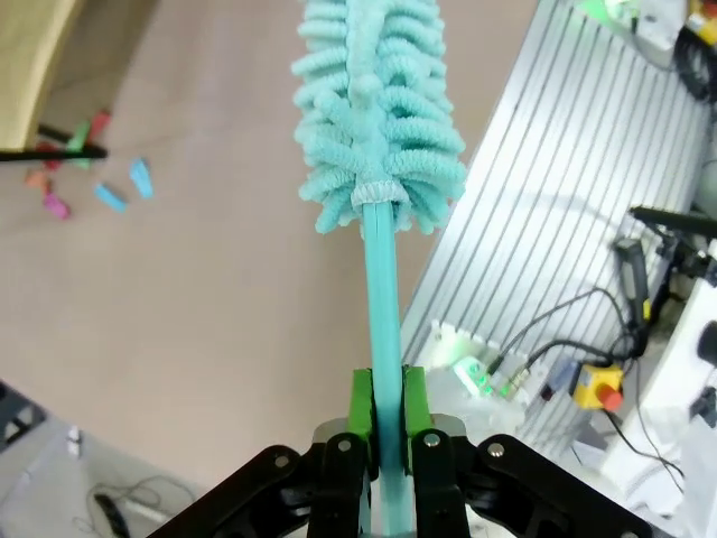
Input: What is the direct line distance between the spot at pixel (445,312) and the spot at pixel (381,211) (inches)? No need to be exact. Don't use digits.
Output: Twenty-one inches.
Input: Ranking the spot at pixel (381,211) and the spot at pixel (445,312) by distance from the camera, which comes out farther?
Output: The spot at pixel (445,312).
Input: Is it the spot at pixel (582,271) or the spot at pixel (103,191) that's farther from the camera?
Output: The spot at pixel (582,271).
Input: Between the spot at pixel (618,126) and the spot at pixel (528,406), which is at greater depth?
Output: The spot at pixel (528,406).
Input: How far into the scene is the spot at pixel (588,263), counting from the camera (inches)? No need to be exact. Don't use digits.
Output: Twenty-five inches.
